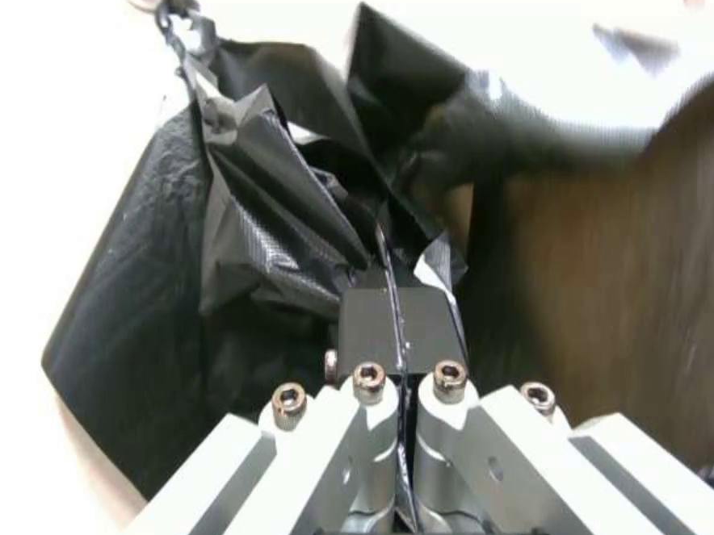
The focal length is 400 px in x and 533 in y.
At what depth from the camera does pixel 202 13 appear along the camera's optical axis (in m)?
0.225

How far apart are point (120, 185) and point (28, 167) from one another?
0.041 metres

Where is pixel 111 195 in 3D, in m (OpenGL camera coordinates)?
(-0.135, 0.030, -0.210)

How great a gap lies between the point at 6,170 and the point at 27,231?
24 mm

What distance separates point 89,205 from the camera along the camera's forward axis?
20.4 centimetres

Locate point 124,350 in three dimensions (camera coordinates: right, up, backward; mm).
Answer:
(-111, -30, -183)

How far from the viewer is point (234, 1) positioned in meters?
0.259

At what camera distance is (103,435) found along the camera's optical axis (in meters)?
0.180

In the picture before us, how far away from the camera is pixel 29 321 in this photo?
0.615 feet

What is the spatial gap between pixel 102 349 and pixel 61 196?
6.7 cm

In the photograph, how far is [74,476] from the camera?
202 millimetres

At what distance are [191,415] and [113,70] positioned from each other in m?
0.149

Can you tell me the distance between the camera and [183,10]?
0.719 feet

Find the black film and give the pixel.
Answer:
[283,219]

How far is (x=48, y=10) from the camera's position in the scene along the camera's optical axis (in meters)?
0.195
